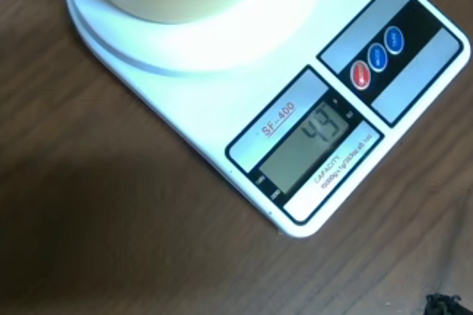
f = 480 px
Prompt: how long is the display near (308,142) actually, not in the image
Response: Around 5.1 centimeters.

